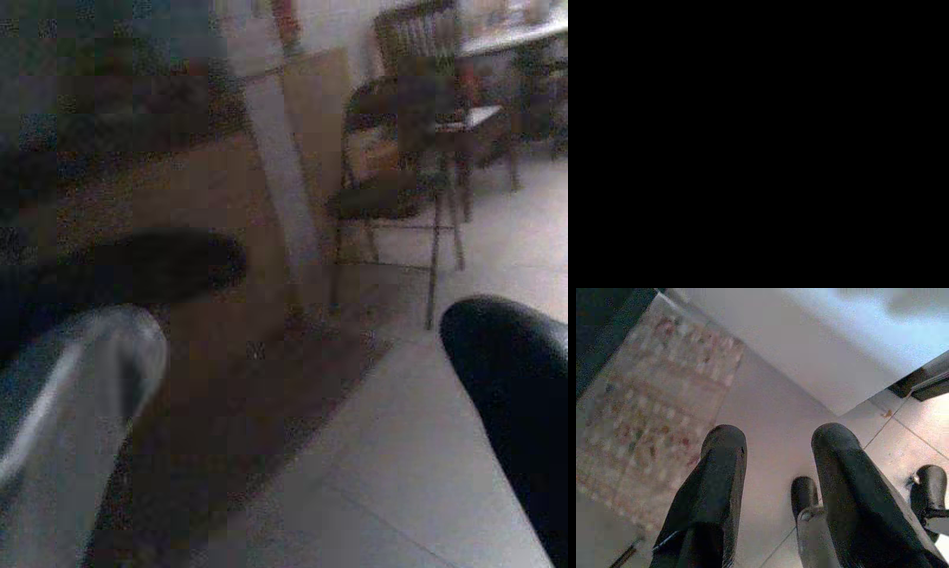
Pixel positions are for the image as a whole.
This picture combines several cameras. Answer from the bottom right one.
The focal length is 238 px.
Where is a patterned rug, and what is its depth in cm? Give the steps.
Position in the image: (652, 405)
Opposite edges: (597, 500), (704, 323)
Apparent size = sqrt((704 - 597)**2 + (500 - 323)**2) = 207 px
Real size ~ 61.7 cm
Distance = focal length * real size / apparent size = 238 * 61.7 / 207 = 70.9 cm
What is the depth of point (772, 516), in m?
0.635
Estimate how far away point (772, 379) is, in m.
0.652
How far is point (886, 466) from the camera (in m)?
0.594
